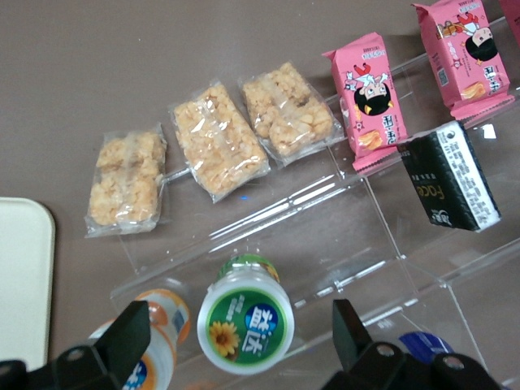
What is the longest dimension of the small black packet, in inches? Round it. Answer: 3
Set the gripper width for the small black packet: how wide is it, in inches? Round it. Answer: 2
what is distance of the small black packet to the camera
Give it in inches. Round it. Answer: 8
